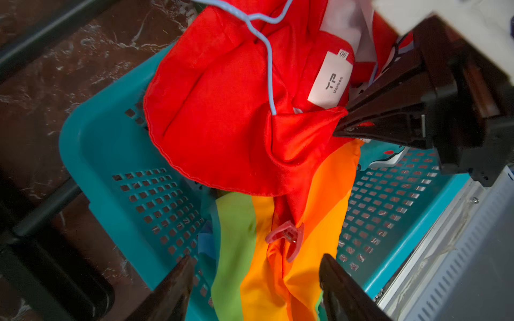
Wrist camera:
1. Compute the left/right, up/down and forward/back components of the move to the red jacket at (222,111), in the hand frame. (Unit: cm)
Left 3.1 centimetres / up 5.1 centimetres / forward 10.1 centimetres
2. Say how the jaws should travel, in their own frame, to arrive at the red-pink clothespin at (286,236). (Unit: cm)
Right 2.5 centimetres / down 3.5 centimetres / forward 4.6 centimetres
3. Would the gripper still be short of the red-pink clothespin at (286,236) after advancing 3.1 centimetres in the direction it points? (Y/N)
Y
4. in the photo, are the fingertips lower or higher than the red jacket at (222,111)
Lower
